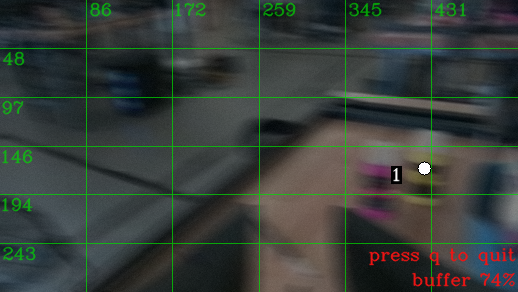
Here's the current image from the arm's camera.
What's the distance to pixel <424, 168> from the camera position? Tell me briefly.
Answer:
Pixel <424, 168> sits about 0.478 m away.
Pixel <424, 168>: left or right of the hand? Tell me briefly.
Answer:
Right, I think.
